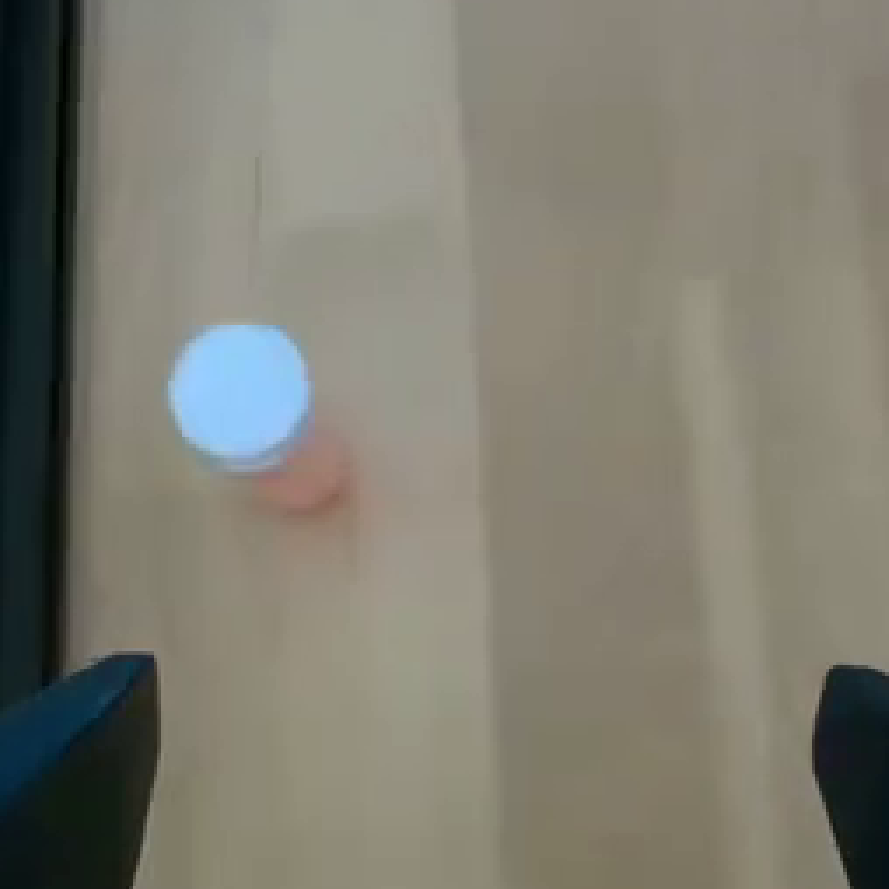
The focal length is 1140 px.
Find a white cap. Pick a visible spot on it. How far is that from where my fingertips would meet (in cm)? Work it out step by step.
Where the fingertips would meet: at (492, 716), depth ≈ 11.0 cm
White cap: at (243, 369), depth ≈ 20.8 cm
Forward = object depth - fingertip depth = 20.8 - 11.0 = 9.8 cm
Right of the fingertips ≈ -3.7 cm
Down from the fingertips ≈ -4.6 cm
Straight-line distance = √(forward² + right² + down²) = √(9.8² + (-3.7)² + (-4.6)²) = 11.4 cm
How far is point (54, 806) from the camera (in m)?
0.080
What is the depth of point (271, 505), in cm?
26.3
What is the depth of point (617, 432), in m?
0.260
